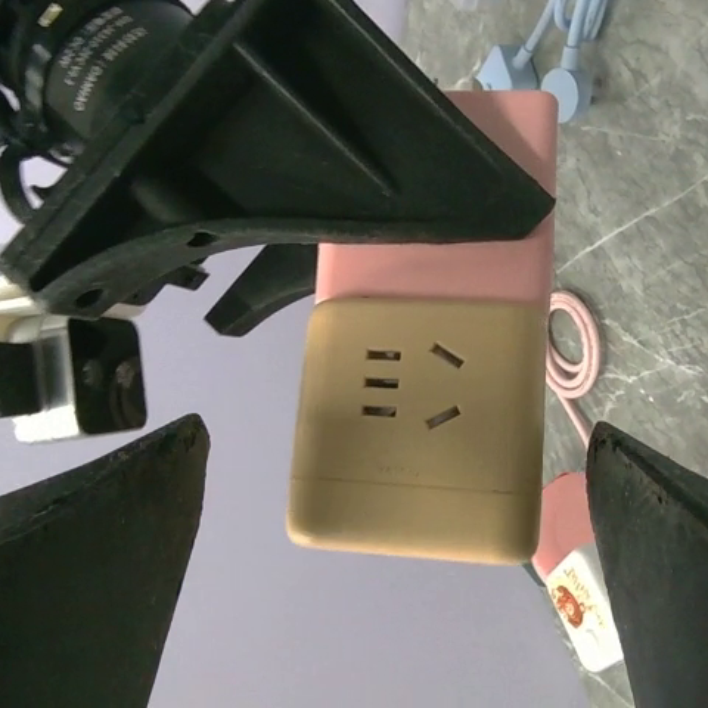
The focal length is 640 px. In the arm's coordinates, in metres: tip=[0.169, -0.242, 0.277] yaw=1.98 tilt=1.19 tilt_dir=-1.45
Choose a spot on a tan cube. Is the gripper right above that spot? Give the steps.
Tan cube: pixel (419, 428)
Where the gripper would land: (397, 432)
Error right in the image ≈ 0.007 m
Error up in the image ≈ 0.007 m
Image right, in the arm's axes = (cos(yaw), sin(yaw)) = (cos(1.98), sin(1.98)) = (-0.398, 0.917)
Image up, in the arm's axes = (-sin(yaw), cos(yaw)) = (-0.917, -0.398)
Move = error right × image right + error up × image up = 0.007 × (-0.398, 0.917) + 0.007 × (-0.917, -0.398) = (-0.009, 0.004) m
Goal = tip + move = (0.169, -0.242) + (-0.009, 0.004) = (0.160, -0.238) m
Length of the move = √((-0.009)² + 0.004²) = 0.010 m
Lined up (within 0.02 m)? 0.010 < 0.02, so yes
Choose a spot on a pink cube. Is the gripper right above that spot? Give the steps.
Pink cube: pixel (450, 272)
Where the gripper would land: (397, 432)
Error right in the image ≈ -0.019 m (as if seen from straight overhead; perspective puts the point's pixel right of the landing spot)
Error up in the image ≈ 0.028 m
Image right, in the arm's axes = (cos(yaw), sin(yaw)) = (cos(1.98), sin(1.98)) = (-0.398, 0.917)
Image up, in the arm's axes = (-sin(yaw), cos(yaw)) = (-0.917, -0.398)
Move = error right × image right + error up × image up = -0.019 × (-0.398, 0.917) + 0.028 × (-0.917, -0.398) = (-0.018, -0.029) m
Goal = tip + move = (0.169, -0.242) + (-0.018, -0.029) = (0.151, -0.271) m
Length of the move = √((-0.018)² + (-0.029)²) = 0.034 m
Lined up (within 0.02 m)? 0.034 ≥ 0.02, so no
